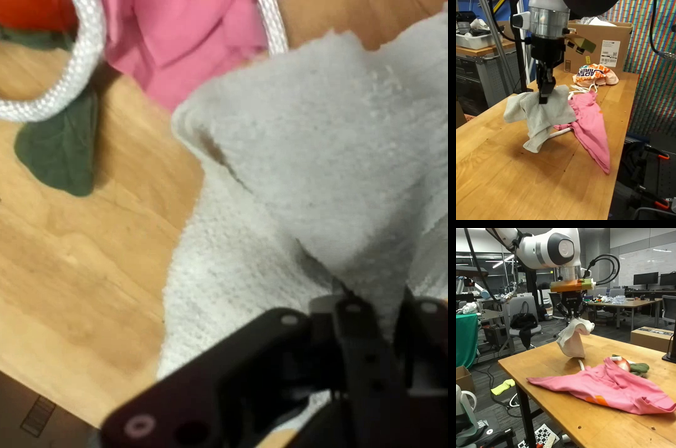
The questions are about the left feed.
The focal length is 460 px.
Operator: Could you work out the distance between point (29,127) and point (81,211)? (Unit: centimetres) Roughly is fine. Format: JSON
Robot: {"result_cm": 7}
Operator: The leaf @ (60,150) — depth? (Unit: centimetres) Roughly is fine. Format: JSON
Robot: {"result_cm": 33}
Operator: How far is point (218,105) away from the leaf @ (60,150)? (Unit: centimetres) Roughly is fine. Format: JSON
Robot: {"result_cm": 21}
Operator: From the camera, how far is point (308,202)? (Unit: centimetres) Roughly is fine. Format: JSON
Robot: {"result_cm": 14}
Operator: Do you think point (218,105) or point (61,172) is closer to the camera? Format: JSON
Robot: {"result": "point (218,105)"}
